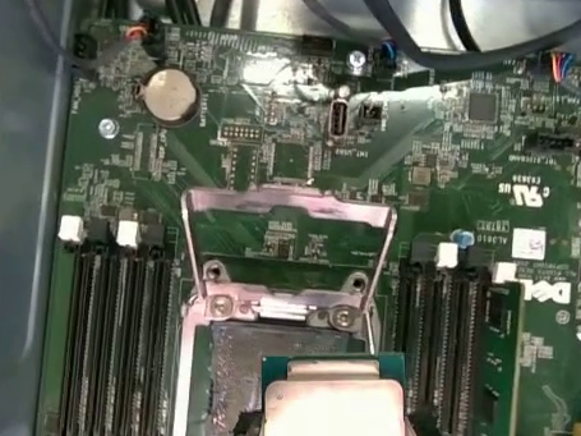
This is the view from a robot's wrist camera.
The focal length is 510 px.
Operator: Tell me how far into the scene the load plate at (281,241) sits, measured from the camera. In inches, please. Answer in a sentence.
Robot: The load plate at (281,241) appears at a camera distance of 7.8 inches.
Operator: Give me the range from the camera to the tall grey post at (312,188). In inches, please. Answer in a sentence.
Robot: There isn't a tall grey post in this view.
Operator: Locate the motherboard and estimate the distance from the camera (inches).
Robot: (474,163), 7.8 inches
